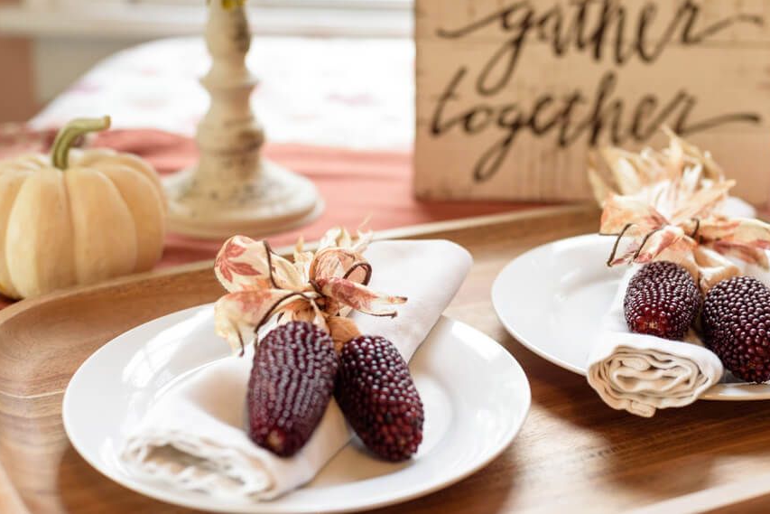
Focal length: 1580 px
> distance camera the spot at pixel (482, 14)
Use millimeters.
About 1041 mm
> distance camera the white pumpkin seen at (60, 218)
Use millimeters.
About 899 mm
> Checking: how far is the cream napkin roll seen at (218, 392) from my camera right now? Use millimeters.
About 728 mm
